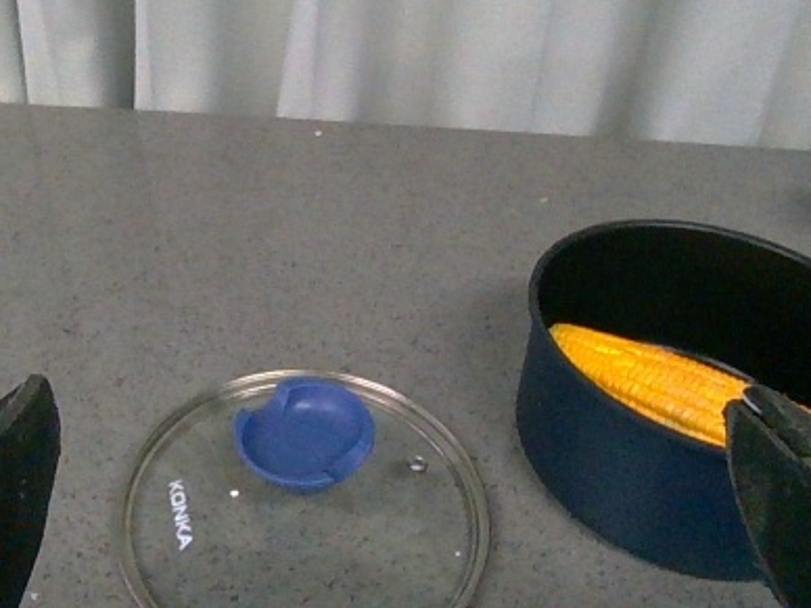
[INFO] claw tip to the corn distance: 12.4 inches
